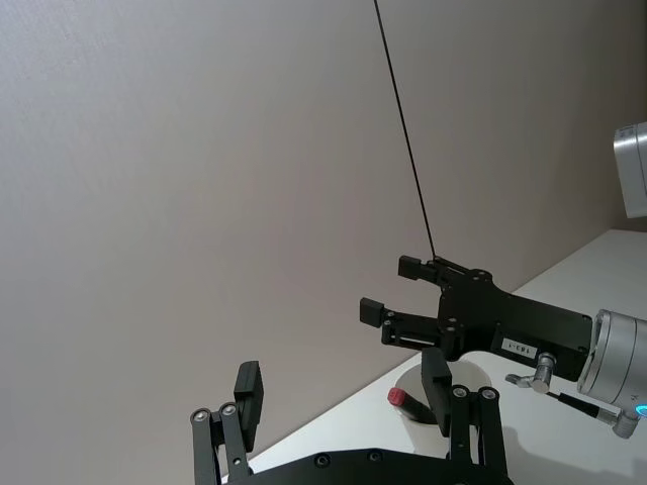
what is distance of the spot at pixel 575,45 to the camera
[A] 16.5 in [B] 36.7 in [C] 54.6 in [D] 24.6 in
-> [D]
what is distance of the spot at pixel 185,426 to the camera
[A] 17.4 in [B] 63.3 in [C] 33.2 in
-> [A]
what is distance of the spot at pixel 81,460 to the camera
[A] 5.6 in [B] 15.6 in [C] 26.0 in [D] 9.3 in
-> [B]
what is distance of the spot at pixel 530,37 to the camera
[A] 32.5 in [B] 22.9 in
-> [B]
what is distance of the spot at pixel 446,224 to the camera
[A] 45.1 in [B] 22.3 in
-> [B]
what is distance of the spot at pixel 59,304 to the camera
[A] 14.5 in [B] 6.7 in [C] 9.9 in
-> [A]
